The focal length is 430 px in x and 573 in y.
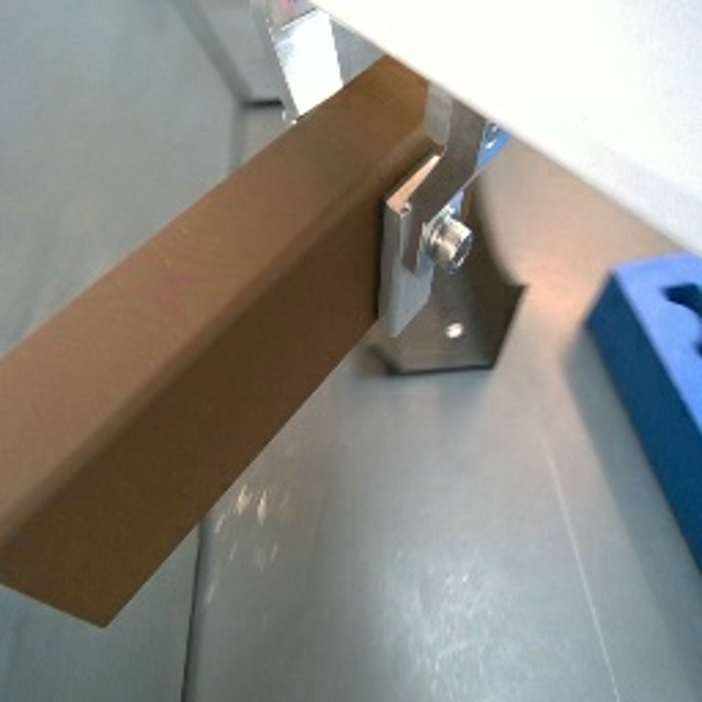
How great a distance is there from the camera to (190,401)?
3.52 inches

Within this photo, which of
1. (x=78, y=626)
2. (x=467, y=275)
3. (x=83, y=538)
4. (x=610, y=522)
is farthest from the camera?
(x=467, y=275)

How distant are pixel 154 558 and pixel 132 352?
45mm

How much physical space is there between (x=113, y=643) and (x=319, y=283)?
0.680 ft

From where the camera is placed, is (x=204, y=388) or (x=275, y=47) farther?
(x=275, y=47)

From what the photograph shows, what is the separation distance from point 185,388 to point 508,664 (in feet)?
0.820

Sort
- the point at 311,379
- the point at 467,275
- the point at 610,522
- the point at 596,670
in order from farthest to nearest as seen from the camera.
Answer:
the point at 467,275, the point at 610,522, the point at 596,670, the point at 311,379

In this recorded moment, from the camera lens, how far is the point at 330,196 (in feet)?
0.329

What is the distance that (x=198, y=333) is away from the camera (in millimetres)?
85

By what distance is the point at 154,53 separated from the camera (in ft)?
1.374

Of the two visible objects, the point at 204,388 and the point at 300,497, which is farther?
the point at 300,497

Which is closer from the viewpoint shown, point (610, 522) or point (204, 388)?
point (204, 388)

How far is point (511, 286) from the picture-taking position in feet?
0.959

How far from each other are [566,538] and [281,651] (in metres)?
0.193

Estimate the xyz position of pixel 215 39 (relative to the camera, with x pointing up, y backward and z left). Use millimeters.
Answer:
(270, -491, 148)

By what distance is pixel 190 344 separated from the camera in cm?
8.4

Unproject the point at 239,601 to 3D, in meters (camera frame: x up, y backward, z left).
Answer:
(-0.118, -0.267, 0.065)

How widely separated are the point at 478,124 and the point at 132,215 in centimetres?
30.5

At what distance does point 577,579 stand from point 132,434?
11.33 inches

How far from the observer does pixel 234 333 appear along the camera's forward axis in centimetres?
9.0

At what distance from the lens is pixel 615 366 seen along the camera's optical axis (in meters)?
0.332

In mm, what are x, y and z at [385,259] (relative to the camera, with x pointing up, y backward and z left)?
(19, -119, -12)

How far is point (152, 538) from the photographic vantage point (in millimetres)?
100
